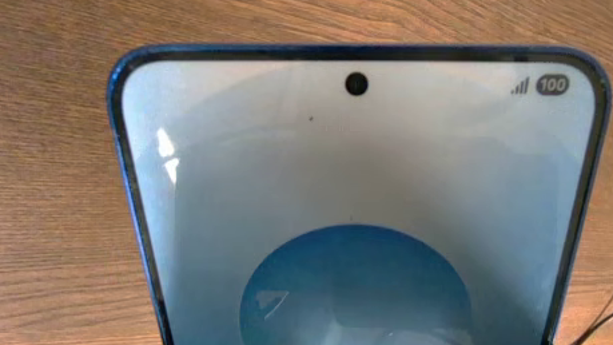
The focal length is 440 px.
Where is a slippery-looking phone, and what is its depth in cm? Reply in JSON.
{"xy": [358, 178], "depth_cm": 6.5}
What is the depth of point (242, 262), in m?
0.074
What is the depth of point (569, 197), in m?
0.064
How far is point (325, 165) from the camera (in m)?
0.065
